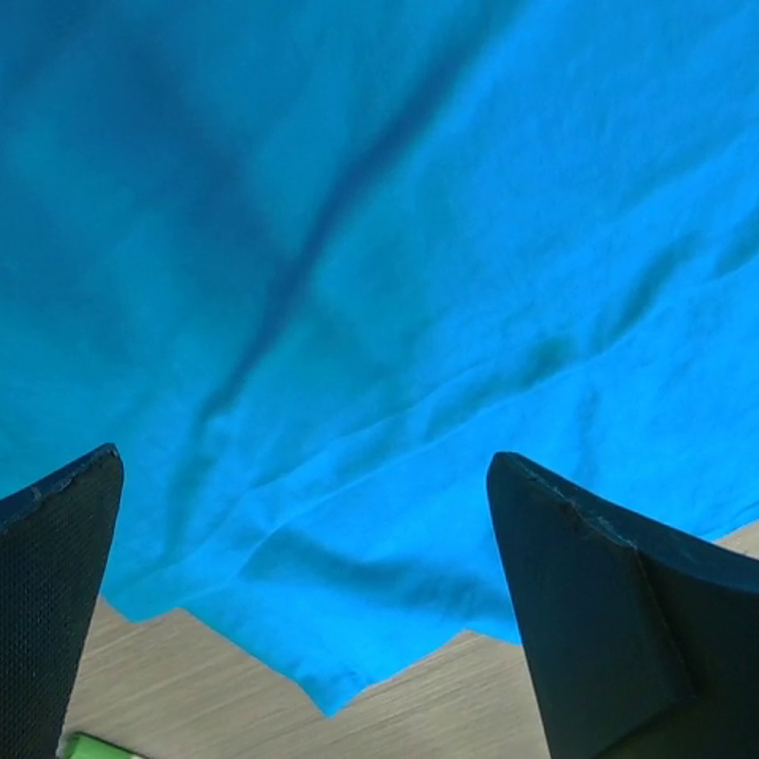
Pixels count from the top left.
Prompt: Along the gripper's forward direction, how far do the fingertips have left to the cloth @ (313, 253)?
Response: Approx. 47 mm.

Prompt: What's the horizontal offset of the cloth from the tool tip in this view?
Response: Right by 1 mm.

